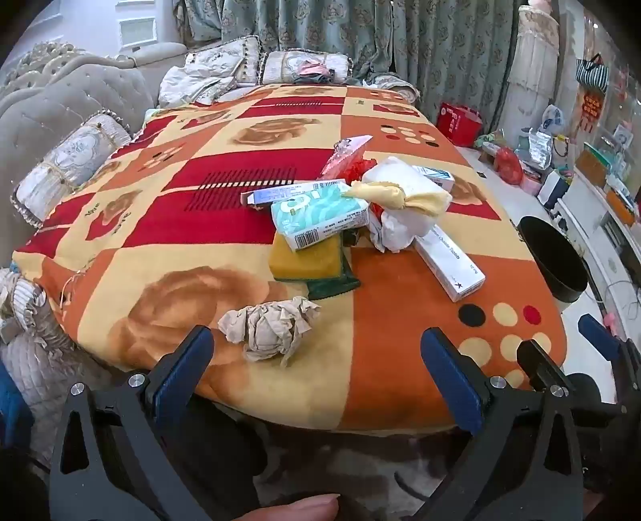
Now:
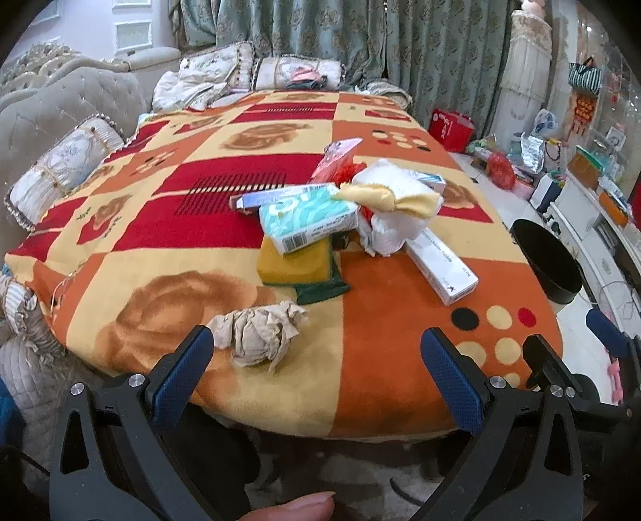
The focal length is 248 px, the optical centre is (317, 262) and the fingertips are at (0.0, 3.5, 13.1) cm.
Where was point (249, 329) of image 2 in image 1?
[262, 324]
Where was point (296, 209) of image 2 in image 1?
[307, 206]
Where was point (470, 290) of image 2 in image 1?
[477, 287]
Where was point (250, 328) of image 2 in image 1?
[263, 323]
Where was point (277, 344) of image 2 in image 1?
[289, 339]
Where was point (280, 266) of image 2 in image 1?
[292, 262]
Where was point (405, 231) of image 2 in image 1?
[414, 228]
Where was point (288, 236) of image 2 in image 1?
[300, 233]
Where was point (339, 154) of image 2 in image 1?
[350, 151]
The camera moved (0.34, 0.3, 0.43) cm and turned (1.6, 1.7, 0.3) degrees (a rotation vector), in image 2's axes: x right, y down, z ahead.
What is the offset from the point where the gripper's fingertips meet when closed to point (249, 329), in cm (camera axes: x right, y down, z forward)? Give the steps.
Same point in image 1: (262, 324)
Lens distortion: small
Without the rotation = (262, 324) rotated by (-1.6, -1.7, -0.3) degrees = (254, 332)
Parallax in x = 254 - 249 = 5 px, too small to triangulate
Depth ~ 17.1 cm
Right of the camera ~ -4.9 cm
Down from the camera ~ 4.9 cm
From the fingertips = (right, down, depth) - fingertips = (-4.9, 4.9, 17.1) - (0.0, 3.5, 13.1) = (-4.9, 1.4, 4.0) cm
Would the fingertips close on that exact spot? no
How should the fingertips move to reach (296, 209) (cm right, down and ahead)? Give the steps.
Same point in image 1: (307, 206)
Lens distortion: small
Without the rotation = (307, 206) rotated by (-1.6, -1.7, -0.3) degrees = (299, 213)
Parallax in y = 213 - 209 = 4 px, too small to triangulate
Depth ~ 20.7 cm
Right of the camera = (x - centre x) * depth / focal length = (296 - 317) * 20.7 / 248 = -1.8 cm
Down from the camera = (y - centre y) * depth / focal length = (209 - 262) * 20.7 / 248 = -4.4 cm
From the fingertips = (right, down, depth) - fingertips = (-1.8, -4.4, 20.7) - (0.0, 3.5, 13.1) = (-1.8, -7.9, 7.6) cm
Would the fingertips close on that exact spot? no
